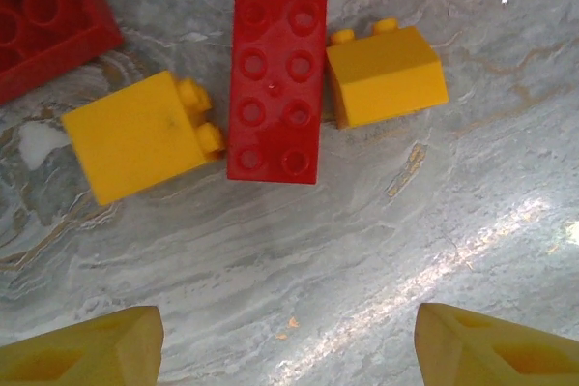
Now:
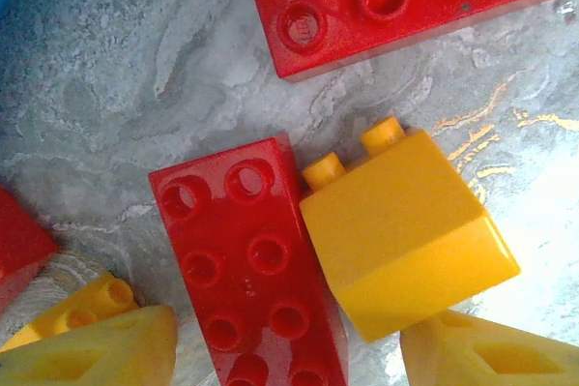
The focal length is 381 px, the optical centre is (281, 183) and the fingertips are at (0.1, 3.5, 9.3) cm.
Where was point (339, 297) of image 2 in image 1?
[344, 89]
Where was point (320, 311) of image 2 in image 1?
[319, 115]
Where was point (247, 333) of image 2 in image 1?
[267, 118]
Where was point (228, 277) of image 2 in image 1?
[269, 73]
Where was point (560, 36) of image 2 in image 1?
[498, 14]
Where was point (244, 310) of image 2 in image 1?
[270, 100]
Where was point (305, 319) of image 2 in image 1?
[309, 115]
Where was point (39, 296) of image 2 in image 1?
[82, 81]
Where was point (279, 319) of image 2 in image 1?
[292, 112]
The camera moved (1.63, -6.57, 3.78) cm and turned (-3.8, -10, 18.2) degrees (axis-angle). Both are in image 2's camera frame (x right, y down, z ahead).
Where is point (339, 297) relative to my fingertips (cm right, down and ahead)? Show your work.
Match in image 1: (344, 89)
Lens distortion: small
With the camera's turn undone = (344, 89) rotated by (3.8, 10, -18.2) degrees = (377, 31)
Disparity in y = 31 - 297 = -266 px
Pixels from centre = 31 - 183 = -152 px
Depth = (focal length · move down - pixels from centre · move ahead) / disparity = (381 · (-6.57) - (-152) · 3.78) / (-266) = (-2503.17 - (-574.56)) / (-266) = -1928.61 / (-266) = 7.3 cm
Right of the camera = (x - centre x) · depth / focal length = (339 - 281) · 7.3 / 381 = 1.1 cm
Down from the camera = (y - centre y) · depth / focal length = (297 - 183) · 7.3 / 381 = 2.2 cm
Offset = (right, down, depth) - fingertips = (1.1, 2.2, 7.3) - (0.1, 3.5, 9.3) = (1.0, -1.3, -2.0) cm
Between the fingers? no
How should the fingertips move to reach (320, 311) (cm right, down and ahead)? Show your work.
Match in image 1: (319, 115)
Lens distortion: small
With the camera's turn undone = (319, 115) rotated by (3.8, 10, -18.2) degrees = (359, 67)
Disparity in y = 67 - 311 = -244 px
Pixels from centre = 67 - 183 = -116 px
Depth = (focal length · move down - pixels from centre · move ahead) / disparity = (381 · (-6.57) - (-116) · 3.78) / (-244) = (-2503.17 - (-438.48)) / (-244) = -2064.69 / (-244) = 8.5 cm
Right of the camera = (x - centre x) · depth / focal length = (320 - 281) · 8.5 / 381 = 0.9 cm
Down from the camera = (y - centre y) · depth / focal length = (311 - 183) · 8.5 / 381 = 2.9 cm
Offset = (right, down, depth) - fingertips = (0.9, 2.9, 8.5) - (0.1, 3.5, 9.3) = (0.8, -0.6, -0.8) cm
Between the fingers? yes
